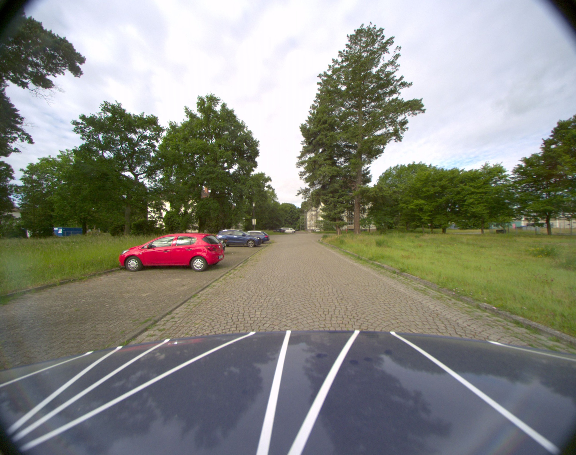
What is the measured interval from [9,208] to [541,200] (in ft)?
243

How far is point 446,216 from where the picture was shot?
1277 inches

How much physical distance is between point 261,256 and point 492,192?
31986mm

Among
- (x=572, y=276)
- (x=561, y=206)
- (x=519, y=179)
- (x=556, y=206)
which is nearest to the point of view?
(x=572, y=276)

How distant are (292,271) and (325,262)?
2.57m

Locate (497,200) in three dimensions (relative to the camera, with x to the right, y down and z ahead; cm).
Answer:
(2760, -382, 2687)

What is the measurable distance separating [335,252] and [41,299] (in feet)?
44.5

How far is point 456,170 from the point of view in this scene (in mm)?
31298

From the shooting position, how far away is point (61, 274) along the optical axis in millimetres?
6581

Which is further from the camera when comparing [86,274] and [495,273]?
[86,274]

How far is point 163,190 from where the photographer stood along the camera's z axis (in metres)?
29.2

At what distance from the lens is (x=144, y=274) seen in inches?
314

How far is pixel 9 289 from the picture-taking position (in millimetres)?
5180

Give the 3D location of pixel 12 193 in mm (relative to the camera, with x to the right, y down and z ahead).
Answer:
(-46202, -6004, 33757)

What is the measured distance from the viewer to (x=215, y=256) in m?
8.14

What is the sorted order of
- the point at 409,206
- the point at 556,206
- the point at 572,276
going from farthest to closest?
the point at 409,206 → the point at 556,206 → the point at 572,276

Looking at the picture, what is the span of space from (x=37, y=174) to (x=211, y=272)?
1947 inches

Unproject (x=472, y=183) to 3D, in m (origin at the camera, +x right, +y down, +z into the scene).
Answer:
(26.02, -6.60, 28.70)

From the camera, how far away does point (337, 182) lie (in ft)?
94.4

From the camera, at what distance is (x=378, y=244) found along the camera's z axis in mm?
13742

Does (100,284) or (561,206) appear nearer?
(100,284)

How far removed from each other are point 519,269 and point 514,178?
24255 mm
